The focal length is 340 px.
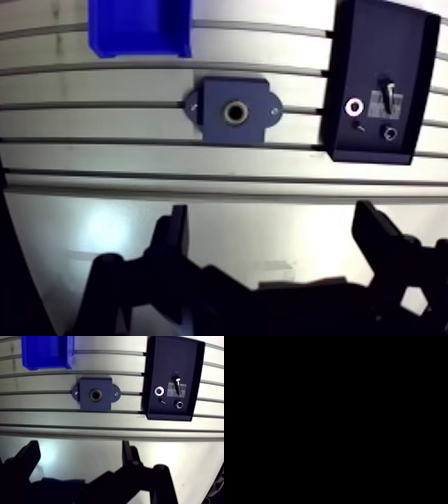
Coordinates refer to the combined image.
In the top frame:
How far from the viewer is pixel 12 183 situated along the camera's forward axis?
454 millimetres

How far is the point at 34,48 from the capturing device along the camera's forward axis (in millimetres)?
368

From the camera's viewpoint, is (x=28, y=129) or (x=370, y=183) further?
(x=370, y=183)

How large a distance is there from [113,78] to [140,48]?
70mm

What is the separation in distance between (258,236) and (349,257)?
0.167m

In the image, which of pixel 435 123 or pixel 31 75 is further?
pixel 435 123

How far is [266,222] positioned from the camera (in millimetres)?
489

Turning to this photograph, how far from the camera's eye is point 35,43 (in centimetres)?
36.6

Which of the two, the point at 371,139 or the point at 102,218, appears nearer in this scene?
the point at 371,139

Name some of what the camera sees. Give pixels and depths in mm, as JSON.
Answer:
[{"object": "bolt", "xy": [388, 92], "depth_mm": 394}, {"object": "blue bin", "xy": [140, 28], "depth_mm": 366}, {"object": "slotted table", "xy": [103, 161], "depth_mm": 444}, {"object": "dark grey housing", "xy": [235, 111], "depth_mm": 400}, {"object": "black tray", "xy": [379, 37], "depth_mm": 374}, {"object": "small nut", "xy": [390, 134], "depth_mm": 428}]

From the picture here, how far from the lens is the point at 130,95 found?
40.5 centimetres

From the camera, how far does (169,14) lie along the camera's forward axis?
1.180ft

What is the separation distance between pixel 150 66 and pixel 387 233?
0.340 m

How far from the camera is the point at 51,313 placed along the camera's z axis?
0.573 meters

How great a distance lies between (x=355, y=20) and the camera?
34.2cm

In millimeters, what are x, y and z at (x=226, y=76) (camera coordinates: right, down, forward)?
(4, -108, 394)

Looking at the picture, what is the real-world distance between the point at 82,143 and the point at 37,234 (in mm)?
181

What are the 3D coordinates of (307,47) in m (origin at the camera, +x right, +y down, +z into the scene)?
(0.100, -0.144, 0.386)
